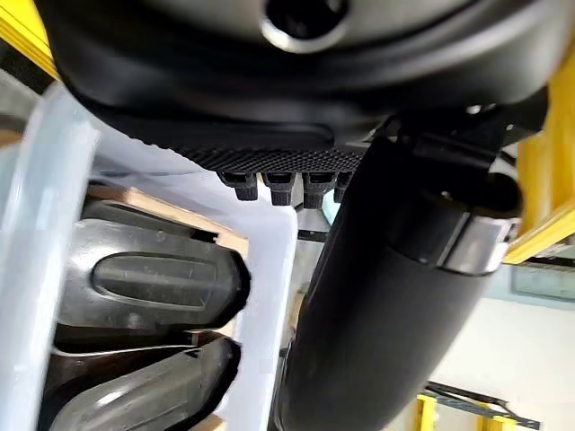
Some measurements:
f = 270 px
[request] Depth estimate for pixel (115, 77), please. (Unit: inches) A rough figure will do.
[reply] 2
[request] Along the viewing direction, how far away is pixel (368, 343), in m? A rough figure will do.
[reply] 0.07
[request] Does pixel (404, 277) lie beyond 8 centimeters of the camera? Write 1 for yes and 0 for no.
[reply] 0
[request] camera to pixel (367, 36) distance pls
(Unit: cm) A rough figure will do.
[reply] 4
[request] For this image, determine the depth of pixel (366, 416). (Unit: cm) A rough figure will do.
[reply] 8
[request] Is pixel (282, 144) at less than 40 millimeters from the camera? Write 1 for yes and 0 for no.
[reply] 0
